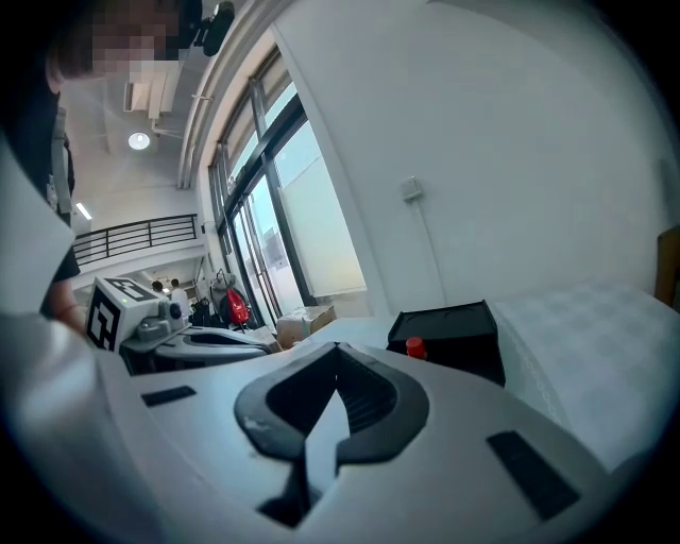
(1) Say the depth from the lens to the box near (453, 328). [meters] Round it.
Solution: It's 0.31 m away.
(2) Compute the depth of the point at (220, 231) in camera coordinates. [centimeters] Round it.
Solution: Somewhere near 296 cm.
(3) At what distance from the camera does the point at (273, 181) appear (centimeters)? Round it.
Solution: The point at (273, 181) sits about 159 cm away.
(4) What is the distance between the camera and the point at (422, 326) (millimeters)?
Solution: Somewhere near 369 mm.
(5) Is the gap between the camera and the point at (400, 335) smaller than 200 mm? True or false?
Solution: False.
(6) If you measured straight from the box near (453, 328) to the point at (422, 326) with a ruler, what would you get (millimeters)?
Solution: Straight line: 78 mm.
